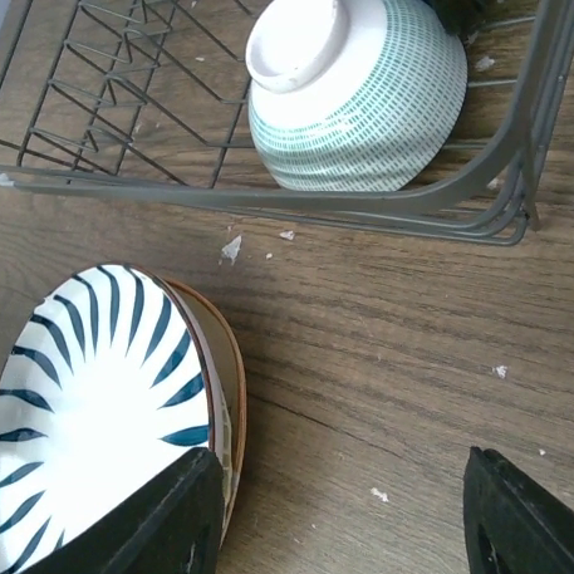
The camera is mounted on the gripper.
Operator: Moving the rack at pixel 109,126 so it sits at the bowl at pixel 358,91: farther from the camera, or closer to the camera?
Robot: closer
Operator: To bring the rack at pixel 109,126 to the bowl at pixel 358,91, should the robot move it toward the left or the right side of the image?
Robot: right
